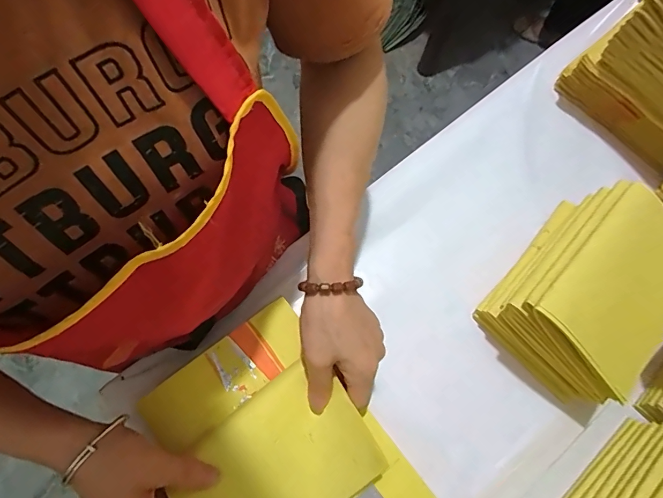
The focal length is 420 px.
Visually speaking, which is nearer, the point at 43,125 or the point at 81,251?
the point at 43,125

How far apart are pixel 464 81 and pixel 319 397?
1.657 metres

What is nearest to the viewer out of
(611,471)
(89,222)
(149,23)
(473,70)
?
(149,23)

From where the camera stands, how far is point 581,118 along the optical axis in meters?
0.546

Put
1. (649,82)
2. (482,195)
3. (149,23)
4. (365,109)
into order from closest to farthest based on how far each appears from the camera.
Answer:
(149,23) < (365,109) < (649,82) < (482,195)

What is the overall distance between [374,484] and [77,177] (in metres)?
0.319

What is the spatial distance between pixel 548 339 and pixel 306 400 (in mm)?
217

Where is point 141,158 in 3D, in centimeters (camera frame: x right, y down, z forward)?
(-8.7, -4.1, 18.7)

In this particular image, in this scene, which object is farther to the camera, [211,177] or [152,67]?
[211,177]

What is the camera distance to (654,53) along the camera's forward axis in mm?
432

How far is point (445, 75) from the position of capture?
173.7 cm

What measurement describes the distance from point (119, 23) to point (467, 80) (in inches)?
69.45

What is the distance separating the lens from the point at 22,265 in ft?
0.597

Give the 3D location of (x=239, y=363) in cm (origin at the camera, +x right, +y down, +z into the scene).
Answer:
(-8.2, 10.2, 37.2)

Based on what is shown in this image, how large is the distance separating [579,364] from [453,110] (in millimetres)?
1554

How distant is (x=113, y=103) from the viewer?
0.167 metres

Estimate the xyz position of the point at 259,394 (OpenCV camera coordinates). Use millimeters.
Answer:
(-61, 122, 352)

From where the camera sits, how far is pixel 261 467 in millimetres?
335

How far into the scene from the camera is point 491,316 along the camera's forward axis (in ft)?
1.415

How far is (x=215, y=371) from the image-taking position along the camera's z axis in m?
0.369

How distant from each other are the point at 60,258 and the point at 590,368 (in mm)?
390

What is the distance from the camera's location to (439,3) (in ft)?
6.425

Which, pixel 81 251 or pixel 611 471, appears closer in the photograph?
pixel 81 251
